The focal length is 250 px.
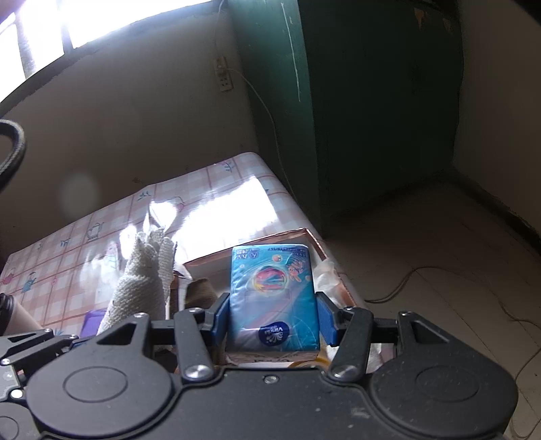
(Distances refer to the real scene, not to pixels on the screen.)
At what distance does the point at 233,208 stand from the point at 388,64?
643 mm

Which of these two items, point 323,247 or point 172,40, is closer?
point 323,247

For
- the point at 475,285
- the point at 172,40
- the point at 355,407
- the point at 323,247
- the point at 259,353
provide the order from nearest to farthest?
the point at 355,407
the point at 259,353
the point at 323,247
the point at 475,285
the point at 172,40

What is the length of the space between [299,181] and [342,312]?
84.8 centimetres

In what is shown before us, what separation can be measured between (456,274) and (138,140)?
1.410 m

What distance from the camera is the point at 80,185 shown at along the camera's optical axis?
36.89 inches

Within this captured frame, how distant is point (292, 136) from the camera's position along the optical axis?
2.585 ft

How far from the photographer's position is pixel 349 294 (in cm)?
24.7

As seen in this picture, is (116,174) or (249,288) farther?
(116,174)

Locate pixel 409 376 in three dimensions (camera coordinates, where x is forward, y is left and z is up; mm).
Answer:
(49, -35, -35)

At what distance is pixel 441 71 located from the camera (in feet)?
2.065

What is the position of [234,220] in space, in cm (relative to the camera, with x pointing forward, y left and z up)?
(41.8, 6.3, 2.9)

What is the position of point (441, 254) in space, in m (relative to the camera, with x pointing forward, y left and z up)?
(0.791, -0.639, -0.063)

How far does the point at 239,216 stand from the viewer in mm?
423

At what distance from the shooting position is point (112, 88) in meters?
0.763

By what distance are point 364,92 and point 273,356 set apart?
2.430 ft

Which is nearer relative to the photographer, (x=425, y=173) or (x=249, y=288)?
(x=249, y=288)

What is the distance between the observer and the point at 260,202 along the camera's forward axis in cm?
43.7

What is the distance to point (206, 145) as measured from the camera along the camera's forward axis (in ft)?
3.673

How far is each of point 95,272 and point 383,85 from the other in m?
0.882

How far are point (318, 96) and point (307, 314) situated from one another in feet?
2.038

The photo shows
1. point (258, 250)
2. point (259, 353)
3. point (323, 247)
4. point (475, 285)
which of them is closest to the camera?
point (259, 353)

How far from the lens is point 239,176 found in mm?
512
